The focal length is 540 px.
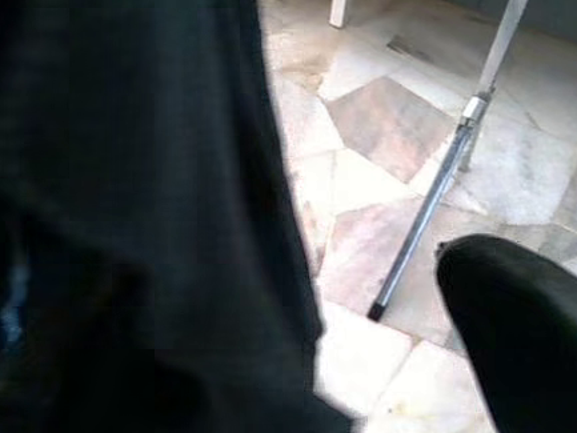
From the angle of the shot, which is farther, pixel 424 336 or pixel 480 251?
pixel 424 336

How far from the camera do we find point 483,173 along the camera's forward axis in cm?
114.2

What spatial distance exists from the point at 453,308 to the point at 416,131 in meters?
1.18

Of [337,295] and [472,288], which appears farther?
[337,295]

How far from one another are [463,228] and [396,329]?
26.2 cm

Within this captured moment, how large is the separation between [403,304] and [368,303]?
0.06 meters

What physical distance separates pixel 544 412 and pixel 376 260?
3.035ft

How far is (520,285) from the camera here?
80 mm

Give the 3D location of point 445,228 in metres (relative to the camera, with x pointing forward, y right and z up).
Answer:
(1.041, 0.292, -0.023)

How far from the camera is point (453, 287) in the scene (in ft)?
0.31

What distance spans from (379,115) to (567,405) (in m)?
1.24

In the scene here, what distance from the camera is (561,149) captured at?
3.921ft

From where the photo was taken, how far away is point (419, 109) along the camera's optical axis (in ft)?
4.23

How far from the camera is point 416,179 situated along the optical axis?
1.13 m

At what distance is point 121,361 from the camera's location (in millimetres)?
75

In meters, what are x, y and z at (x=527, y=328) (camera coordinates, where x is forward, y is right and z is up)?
(0.077, 0.033, -0.016)

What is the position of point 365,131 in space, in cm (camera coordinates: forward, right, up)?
(123.4, 17.0, 18.9)

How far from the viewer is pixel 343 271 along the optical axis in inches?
38.32

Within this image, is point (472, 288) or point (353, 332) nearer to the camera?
point (472, 288)

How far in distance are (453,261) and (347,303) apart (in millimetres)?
851

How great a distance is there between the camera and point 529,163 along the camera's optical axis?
1.17 metres
